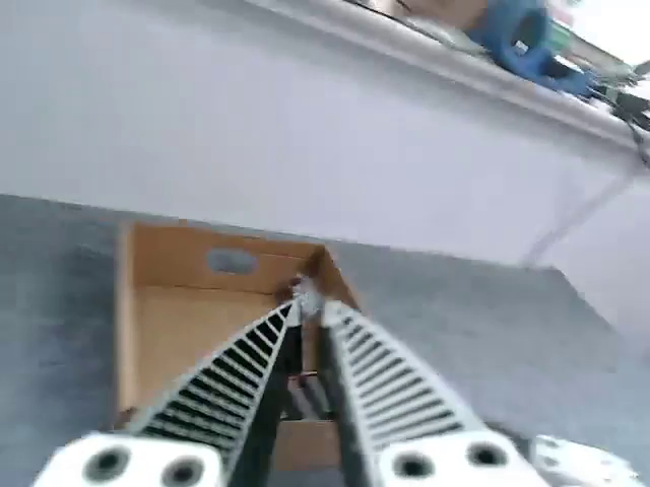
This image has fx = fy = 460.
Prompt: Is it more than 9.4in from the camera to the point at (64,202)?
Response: Yes

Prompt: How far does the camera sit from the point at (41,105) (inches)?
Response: I'd say 16.1in.

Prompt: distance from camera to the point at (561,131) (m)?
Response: Roughly 0.613m from the viewpoint.

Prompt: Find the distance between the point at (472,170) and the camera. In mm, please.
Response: The depth is 609mm.

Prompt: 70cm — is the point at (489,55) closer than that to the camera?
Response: Yes

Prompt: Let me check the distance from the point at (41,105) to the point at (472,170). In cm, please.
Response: Estimated: 49.2cm.

